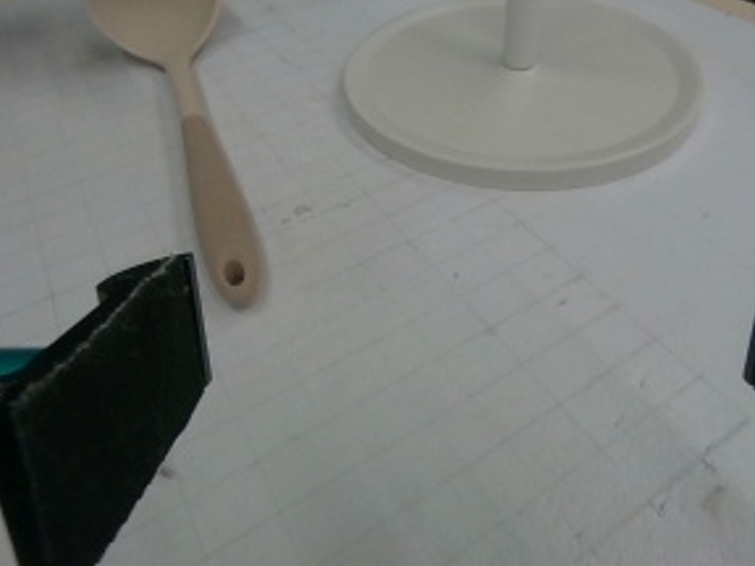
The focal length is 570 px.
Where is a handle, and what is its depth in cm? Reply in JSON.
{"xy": [224, 224], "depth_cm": 24.6}
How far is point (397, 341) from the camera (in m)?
0.216
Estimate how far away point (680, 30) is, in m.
0.389
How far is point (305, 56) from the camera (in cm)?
38.6
